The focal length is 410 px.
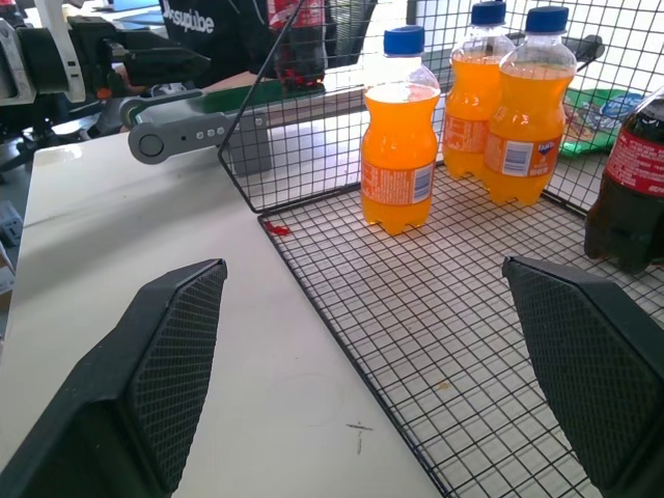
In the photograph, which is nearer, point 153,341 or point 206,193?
point 153,341

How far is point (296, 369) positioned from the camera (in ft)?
0.842

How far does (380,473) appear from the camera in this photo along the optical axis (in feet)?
0.670

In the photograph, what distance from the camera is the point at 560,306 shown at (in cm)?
7.9

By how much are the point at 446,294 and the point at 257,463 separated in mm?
174

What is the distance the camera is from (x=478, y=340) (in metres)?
0.266

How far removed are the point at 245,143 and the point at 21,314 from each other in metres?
0.262

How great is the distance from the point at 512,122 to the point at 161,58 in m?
0.302

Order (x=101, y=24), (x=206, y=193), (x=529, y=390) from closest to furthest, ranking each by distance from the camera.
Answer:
(x=529, y=390) → (x=101, y=24) → (x=206, y=193)

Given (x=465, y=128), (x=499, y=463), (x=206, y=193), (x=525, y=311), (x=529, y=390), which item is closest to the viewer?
(x=525, y=311)

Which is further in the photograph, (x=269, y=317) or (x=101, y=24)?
(x=101, y=24)

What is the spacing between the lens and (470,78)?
37.7 cm

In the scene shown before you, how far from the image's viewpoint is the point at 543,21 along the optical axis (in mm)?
309

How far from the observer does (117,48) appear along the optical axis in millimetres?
329

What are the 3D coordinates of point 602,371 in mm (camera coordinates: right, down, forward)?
(45, 21, 67)

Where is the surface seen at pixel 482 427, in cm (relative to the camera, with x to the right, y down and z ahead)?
(8.4, 9.8, 22.1)

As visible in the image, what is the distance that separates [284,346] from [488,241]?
19.6 centimetres

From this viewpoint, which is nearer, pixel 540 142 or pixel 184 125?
pixel 540 142

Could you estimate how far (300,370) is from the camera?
256mm

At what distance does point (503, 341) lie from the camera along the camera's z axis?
10.50 inches

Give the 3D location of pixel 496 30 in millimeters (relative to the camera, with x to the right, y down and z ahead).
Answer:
(149, -193, 363)

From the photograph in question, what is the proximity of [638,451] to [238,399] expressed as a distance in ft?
0.705
